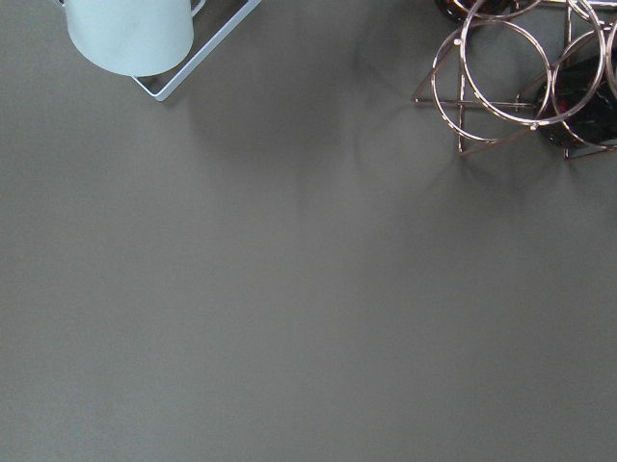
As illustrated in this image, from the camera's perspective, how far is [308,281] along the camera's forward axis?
14.90 inches

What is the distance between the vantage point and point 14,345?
1.226 feet

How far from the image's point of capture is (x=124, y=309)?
1.231 ft

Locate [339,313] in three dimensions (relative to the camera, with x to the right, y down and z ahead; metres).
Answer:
(0.026, 0.067, 0.379)

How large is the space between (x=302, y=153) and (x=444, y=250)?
0.146m

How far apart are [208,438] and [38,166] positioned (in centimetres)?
26.9

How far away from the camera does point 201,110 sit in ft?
1.224

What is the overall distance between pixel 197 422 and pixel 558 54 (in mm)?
438

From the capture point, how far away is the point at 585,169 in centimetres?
38.2

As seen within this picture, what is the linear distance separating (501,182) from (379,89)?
0.130m

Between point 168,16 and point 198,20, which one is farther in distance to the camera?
point 198,20

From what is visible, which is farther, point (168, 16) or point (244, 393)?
point (244, 393)

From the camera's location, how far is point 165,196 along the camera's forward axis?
37.4 cm

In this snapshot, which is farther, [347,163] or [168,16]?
[347,163]

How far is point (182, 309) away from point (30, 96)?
0.217m

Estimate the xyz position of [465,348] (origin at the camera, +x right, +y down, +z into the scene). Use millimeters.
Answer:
(133, 99, 383)

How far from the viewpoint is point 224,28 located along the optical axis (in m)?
0.365

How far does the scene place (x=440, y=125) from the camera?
1.242 feet

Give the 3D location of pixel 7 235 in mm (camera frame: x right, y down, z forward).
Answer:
(-251, 1, 372)

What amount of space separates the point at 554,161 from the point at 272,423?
1.075 ft

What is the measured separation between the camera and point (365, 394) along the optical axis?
38.1 centimetres
